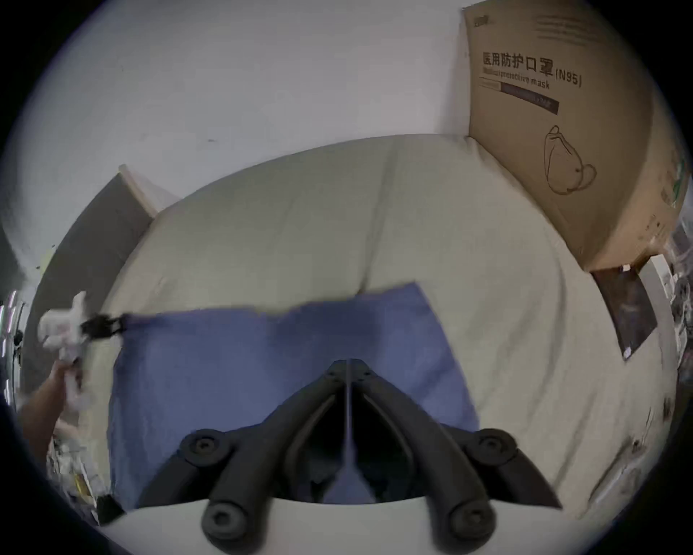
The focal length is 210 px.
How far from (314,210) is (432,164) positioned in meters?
0.29

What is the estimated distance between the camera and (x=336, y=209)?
1.143 feet

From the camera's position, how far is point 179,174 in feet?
2.09

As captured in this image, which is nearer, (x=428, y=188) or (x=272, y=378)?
(x=272, y=378)

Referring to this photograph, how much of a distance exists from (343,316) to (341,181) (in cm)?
30.8

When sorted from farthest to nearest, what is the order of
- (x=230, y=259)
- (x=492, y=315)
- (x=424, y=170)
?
(x=424, y=170)
(x=230, y=259)
(x=492, y=315)

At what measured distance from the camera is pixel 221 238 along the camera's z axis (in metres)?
0.39

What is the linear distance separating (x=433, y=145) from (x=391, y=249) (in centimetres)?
43.5

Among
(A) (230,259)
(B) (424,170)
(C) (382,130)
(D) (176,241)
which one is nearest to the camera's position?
(A) (230,259)

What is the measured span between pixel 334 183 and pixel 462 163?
0.31m

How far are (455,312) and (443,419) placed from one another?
0.369ft

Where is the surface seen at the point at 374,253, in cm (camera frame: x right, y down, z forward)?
(3.8, -3.3, 27.2)

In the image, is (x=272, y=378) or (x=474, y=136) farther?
(x=474, y=136)

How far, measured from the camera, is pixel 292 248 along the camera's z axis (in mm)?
311

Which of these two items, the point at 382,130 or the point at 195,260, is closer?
the point at 195,260

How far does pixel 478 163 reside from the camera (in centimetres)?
38.0

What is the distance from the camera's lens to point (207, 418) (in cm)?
17.5

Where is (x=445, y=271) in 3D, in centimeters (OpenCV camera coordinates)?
(12.2, -0.8, 23.3)

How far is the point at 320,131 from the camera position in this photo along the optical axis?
568 millimetres

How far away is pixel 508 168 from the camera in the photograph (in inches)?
14.07

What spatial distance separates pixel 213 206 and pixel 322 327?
21.64 inches

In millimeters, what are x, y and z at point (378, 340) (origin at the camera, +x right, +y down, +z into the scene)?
(33, 65, 203)

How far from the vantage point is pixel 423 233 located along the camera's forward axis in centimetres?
27.7
